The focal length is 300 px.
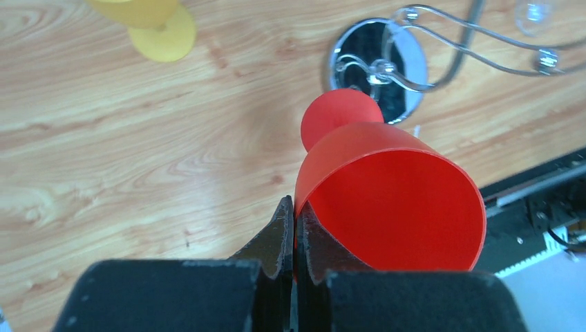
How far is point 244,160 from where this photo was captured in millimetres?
381

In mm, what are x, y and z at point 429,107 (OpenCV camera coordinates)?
(190, -89, 432)

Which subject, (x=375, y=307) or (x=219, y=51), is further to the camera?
(x=219, y=51)

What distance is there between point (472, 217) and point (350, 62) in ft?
0.972

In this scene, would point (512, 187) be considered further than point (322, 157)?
Yes

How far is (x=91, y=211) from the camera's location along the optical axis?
0.348 meters

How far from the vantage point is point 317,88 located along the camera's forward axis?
39.3cm

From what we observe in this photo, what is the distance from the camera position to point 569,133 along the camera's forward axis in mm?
492

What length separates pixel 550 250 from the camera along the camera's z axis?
1.646 feet

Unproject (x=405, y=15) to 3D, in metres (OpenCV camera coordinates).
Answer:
(0.106, -0.151, 0.293)

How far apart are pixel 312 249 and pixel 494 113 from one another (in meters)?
0.489

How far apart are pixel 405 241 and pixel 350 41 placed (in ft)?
0.972

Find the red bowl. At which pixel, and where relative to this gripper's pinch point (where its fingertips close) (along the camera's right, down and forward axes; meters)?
[394,208], offset (0.058, 0.006, 0.025)

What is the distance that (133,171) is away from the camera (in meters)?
0.354

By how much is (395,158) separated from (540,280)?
1.716 ft

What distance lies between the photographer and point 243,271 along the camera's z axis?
0.111ft

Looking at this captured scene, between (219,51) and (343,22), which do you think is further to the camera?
(343,22)

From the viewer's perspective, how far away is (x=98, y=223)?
350 millimetres
